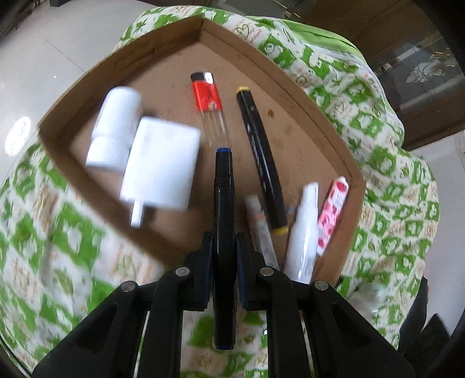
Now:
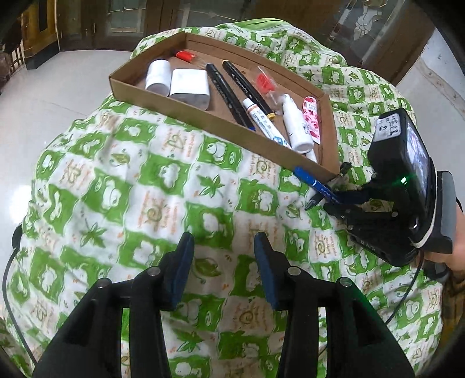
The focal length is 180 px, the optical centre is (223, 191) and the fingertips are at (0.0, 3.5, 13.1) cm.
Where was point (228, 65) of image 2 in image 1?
[246, 101]
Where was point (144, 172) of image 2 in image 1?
[91, 305]
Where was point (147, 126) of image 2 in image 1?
[91, 231]
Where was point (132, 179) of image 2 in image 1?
[79, 311]
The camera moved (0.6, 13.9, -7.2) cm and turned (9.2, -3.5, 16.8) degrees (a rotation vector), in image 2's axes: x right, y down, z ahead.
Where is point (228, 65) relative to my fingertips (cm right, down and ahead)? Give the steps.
Match in image 1: (246, 101)
Lens distortion: too large to triangulate
Estimated depth ≈ 24.1 cm
Right of the camera ≈ 0.8 cm
Down from the camera ≈ -20.5 cm
Offset = (right, down, depth) − fingertips = (0.8, -20.5, 24.1) − (0.0, 3.5, 13.1) = (0.8, -24.0, 11.0) cm
Would closing now pinch that exact spot? no
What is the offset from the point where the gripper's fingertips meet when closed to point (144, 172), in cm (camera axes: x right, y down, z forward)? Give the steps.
Match in image 1: (91, 305)
Lens distortion: too large to triangulate
Estimated depth ≈ 14.7 cm
Right of the camera ≈ -6.9 cm
Down from the camera ≈ -1.6 cm
Offset = (right, down, depth) − fingertips = (-6.9, -1.6, 14.7) − (0.0, 3.5, 13.1) = (-6.9, -5.1, 1.6) cm
Would closing now pinch that exact spot? no
